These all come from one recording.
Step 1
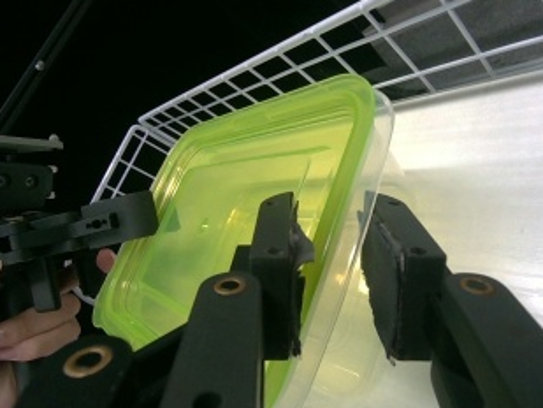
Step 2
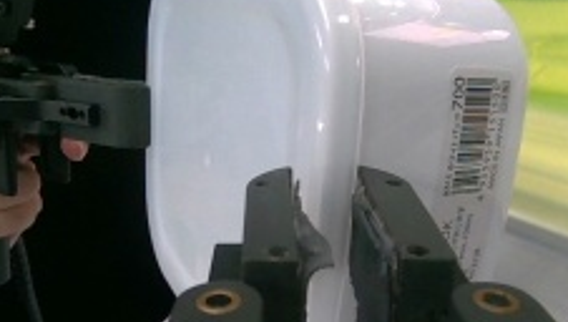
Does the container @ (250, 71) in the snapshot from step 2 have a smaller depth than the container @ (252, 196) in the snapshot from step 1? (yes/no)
Yes.

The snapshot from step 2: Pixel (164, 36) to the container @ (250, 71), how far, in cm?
~6.6cm.

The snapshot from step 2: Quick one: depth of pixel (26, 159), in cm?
~26.3cm.

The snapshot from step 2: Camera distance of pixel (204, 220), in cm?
~18.2cm.

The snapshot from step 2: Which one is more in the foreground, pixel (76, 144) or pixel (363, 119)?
Pixel (363, 119).

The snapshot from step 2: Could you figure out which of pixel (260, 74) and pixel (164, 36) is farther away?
Pixel (164, 36).

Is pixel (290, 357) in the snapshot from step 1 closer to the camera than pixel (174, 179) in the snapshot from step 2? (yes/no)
Yes.

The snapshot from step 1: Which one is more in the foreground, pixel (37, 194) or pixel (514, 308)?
Pixel (514, 308).

